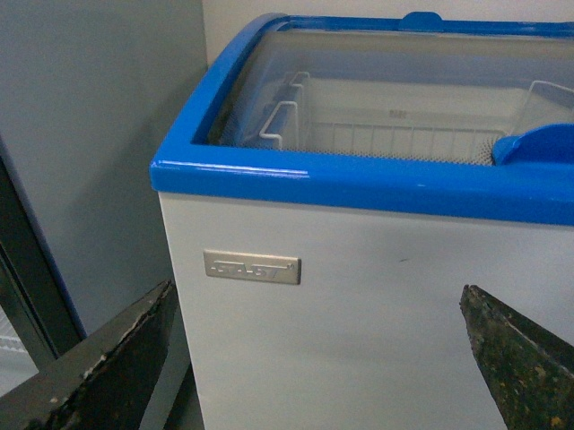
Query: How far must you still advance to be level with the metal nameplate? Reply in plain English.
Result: Along the tool axis, the metal nameplate sits beyond the tool tip by 13.8cm.
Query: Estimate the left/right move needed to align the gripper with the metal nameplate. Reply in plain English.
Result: Centering the tool tip on the metal nameplate calls for a sideways translation of 3.6cm to the left.
